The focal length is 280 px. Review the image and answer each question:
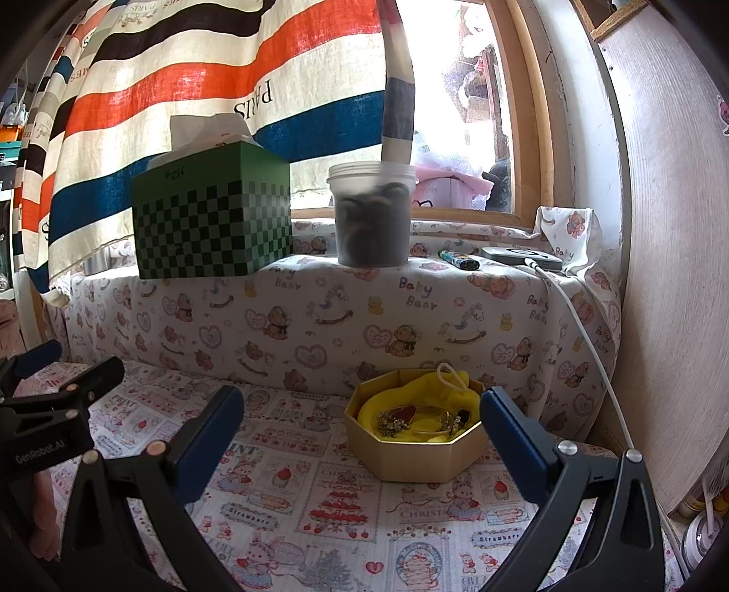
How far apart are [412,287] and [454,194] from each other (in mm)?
254

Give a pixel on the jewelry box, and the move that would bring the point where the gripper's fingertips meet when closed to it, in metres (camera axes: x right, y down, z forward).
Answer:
(410, 455), offset (0.032, 0.067, 0.044)

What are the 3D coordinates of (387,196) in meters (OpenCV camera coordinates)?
(0.024, -0.108, 0.255)

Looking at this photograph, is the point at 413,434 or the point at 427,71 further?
the point at 427,71

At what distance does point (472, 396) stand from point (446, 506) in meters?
0.102

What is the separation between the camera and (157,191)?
230 mm

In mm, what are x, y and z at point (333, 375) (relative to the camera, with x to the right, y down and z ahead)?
(-32, 75, 300)

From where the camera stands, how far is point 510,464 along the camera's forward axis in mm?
72

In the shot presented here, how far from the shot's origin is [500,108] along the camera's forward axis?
0.344 m

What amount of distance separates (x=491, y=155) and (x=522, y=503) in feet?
1.614

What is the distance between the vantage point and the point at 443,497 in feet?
0.535

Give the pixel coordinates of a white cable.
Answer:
(594,354)

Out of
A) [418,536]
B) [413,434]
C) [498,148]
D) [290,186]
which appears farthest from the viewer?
[498,148]

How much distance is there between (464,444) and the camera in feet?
0.572

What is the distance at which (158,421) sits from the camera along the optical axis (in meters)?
0.227

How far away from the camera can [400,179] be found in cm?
25.0

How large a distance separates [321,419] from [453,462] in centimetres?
14.3

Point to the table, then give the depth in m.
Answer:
(291, 515), 0.153 m

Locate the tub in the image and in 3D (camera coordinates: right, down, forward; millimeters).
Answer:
(370, 214), at (8, -91, 262)

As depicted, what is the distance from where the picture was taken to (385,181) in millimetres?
248

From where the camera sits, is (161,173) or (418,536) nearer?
(418,536)

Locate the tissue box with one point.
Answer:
[212,222]
